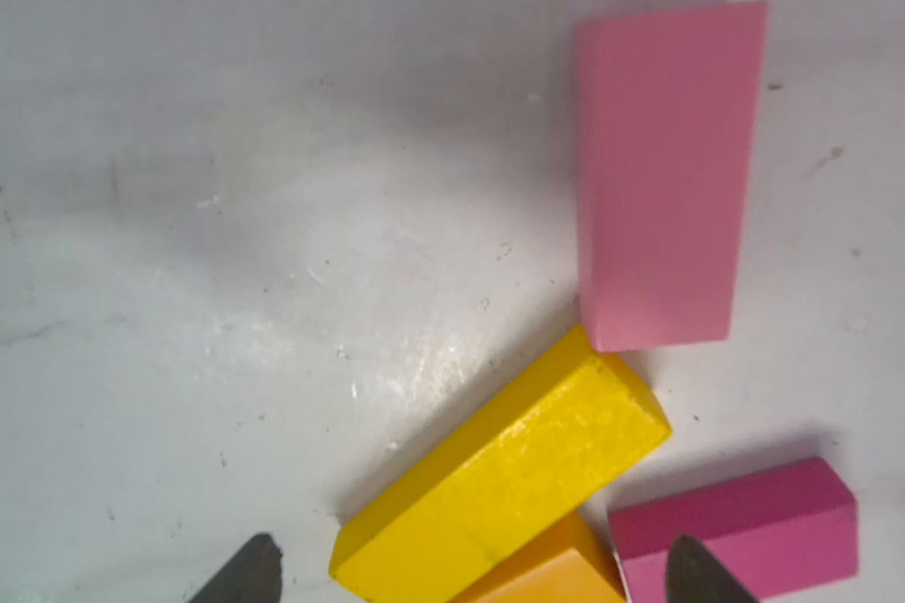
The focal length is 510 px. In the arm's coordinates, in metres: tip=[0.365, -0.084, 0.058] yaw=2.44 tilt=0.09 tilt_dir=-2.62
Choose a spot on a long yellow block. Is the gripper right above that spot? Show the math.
Long yellow block: pixel (575, 419)
Spot straight below the gripper: (477, 465)
Offset right in the picture ≈ 0.022 m
Offset up in the picture ≈ 0.013 m
Picture right, in the arm's axes = (cos(yaw), sin(yaw)) = (cos(2.44), sin(2.44)) = (-0.764, 0.645)
Picture up, in the arm's axes = (-sin(yaw), cos(yaw)) = (-0.645, -0.764)
Move = offset right * picture right + offset up * picture up = 0.022 * (-0.764, 0.645) + 0.013 * (-0.645, -0.764) = (-0.025, 0.004) m
Goal = tip + move = (0.365, -0.084) + (-0.025, 0.004) = (0.340, -0.080) m
Length of the move = sqrt((-0.025)^2 + 0.004^2) = 0.025 m
Lined up (within 0.02 m)? 0.025 >= 0.02, so no
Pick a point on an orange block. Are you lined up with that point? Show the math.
Orange block: pixel (554, 586)
Spot straight below the gripper: (477, 465)
Offset right in the picture ≈ 0.020 m
Offset up in the picture ≈ -0.038 m
Picture right, in the arm's axes = (cos(yaw), sin(yaw)) = (cos(2.44), sin(2.44)) = (-0.764, 0.645)
Picture up, in the arm's axes = (-sin(yaw), cos(yaw)) = (-0.645, -0.764)
Move = offset right * picture right + offset up * picture up = 0.020 * (-0.764, 0.645) + (-0.038) * (-0.645, -0.764) = (0.009, 0.042) m
Goal = tip + move = (0.365, -0.084) + (0.009, 0.042) = (0.374, -0.042) m
Length of the move = sqrt(0.009^2 + 0.042^2) = 0.043 m
Lined up (within 0.02 m)? 0.043 >= 0.02, so no
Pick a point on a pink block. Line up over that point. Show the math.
Pink block: pixel (666, 67)
Spot straight below the gripper: (477, 465)
Offset right in the picture ≈ 0.032 m
Offset up in the picture ≈ 0.080 m
Picture right, in the arm's axes = (cos(yaw), sin(yaw)) = (cos(2.44), sin(2.44)) = (-0.764, 0.645)
Picture up, in the arm's axes = (-sin(yaw), cos(yaw)) = (-0.645, -0.764)
Move = offset right * picture right + offset up * picture up = 0.032 * (-0.764, 0.645) + 0.080 * (-0.645, -0.764) = (-0.076, -0.040) m
Goal = tip + move = (0.365, -0.084) + (-0.076, -0.040) = (0.289, -0.124) m
Length of the move = sqrt((-0.076)^2 + (-0.040)^2) = 0.086 m
Lined up already (within 0.02 m)? 0.086 >= 0.02, so no
